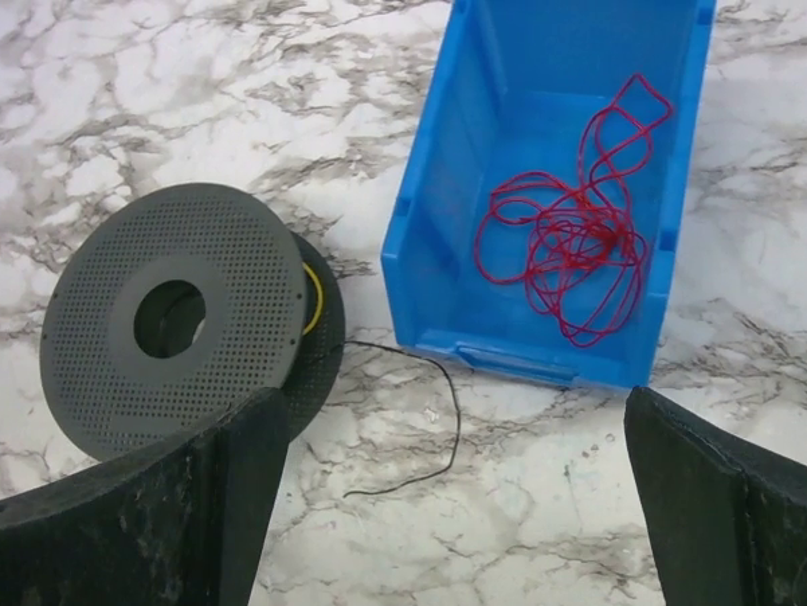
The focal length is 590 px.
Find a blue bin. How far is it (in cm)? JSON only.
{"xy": [533, 81], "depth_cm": 44.2}
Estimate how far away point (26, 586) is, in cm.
6.3
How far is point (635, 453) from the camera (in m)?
0.14
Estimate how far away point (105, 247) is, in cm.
41.2
